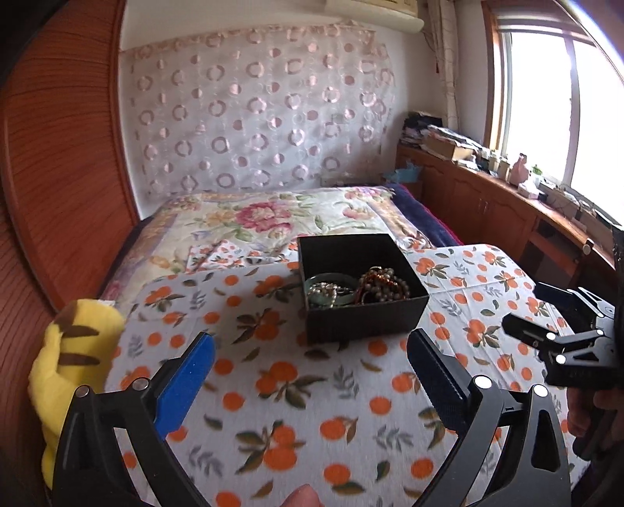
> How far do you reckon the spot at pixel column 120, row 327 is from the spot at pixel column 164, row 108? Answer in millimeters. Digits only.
1891
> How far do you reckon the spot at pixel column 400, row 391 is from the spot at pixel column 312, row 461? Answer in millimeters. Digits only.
105
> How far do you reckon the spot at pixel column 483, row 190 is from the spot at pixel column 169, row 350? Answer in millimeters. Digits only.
1667
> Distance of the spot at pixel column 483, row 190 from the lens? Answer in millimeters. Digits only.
1178
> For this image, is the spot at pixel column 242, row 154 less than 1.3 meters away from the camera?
Nope.
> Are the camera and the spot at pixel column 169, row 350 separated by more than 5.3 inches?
Yep.
